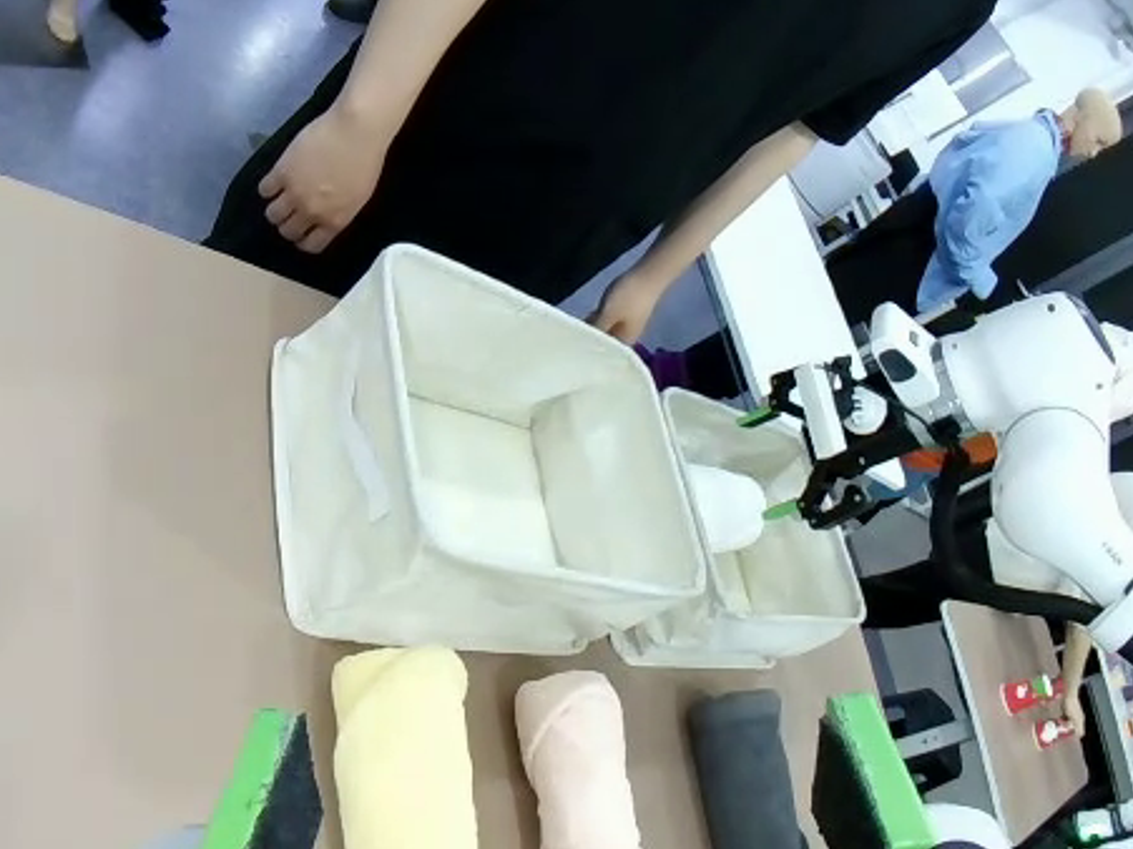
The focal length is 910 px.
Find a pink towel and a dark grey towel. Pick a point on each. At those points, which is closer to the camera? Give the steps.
Pink towel: at (569, 714), depth ≈ 60.2 cm
Dark grey towel: at (747, 794), depth ≈ 72.8 cm
Compare the depths: 60.2 < 72.8
Closer to the camera: pink towel
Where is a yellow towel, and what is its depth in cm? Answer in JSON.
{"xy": [400, 764], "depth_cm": 48.9}
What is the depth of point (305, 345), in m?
0.60
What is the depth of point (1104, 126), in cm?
206.8
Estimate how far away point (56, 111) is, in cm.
154.0
